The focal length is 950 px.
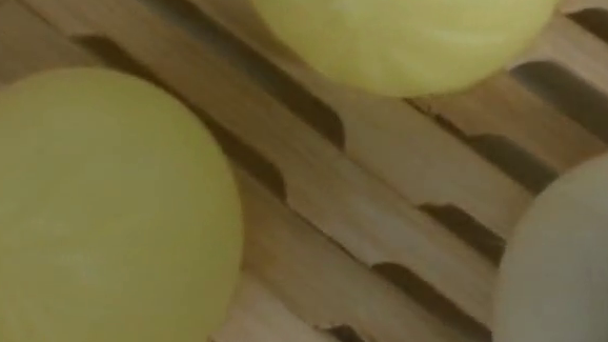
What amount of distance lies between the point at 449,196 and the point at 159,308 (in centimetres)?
5.4

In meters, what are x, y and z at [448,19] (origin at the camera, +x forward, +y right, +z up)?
(0.139, 0.021, 0.022)

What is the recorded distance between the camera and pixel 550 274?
0.434ft

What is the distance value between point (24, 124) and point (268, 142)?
4.4 cm

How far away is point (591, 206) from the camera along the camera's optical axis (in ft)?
0.432

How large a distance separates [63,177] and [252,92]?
0.042 meters

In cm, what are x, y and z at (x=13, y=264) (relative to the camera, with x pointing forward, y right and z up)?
(15.2, -4.6, -1.5)

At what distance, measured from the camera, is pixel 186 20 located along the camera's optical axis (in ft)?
0.591

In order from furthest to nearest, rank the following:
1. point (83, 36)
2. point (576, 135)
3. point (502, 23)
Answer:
point (83, 36) → point (576, 135) → point (502, 23)

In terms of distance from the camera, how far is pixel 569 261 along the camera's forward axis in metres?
0.130

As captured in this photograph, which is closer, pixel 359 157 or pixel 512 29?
pixel 512 29

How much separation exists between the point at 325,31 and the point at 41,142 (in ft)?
0.159

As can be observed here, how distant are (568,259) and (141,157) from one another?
6.6 centimetres

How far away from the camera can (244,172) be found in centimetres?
17.7

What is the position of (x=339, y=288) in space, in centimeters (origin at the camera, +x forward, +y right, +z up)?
(17.2, 0.6, -2.1)

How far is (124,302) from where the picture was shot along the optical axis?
150mm

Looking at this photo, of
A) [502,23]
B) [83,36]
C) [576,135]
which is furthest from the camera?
[83,36]

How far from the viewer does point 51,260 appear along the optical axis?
15.0cm

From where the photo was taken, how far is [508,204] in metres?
0.166

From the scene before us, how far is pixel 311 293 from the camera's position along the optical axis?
173mm

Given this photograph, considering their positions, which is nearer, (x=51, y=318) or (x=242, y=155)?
(x=51, y=318)

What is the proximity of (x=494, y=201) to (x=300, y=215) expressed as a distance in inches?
1.38

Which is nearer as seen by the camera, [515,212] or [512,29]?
[512,29]
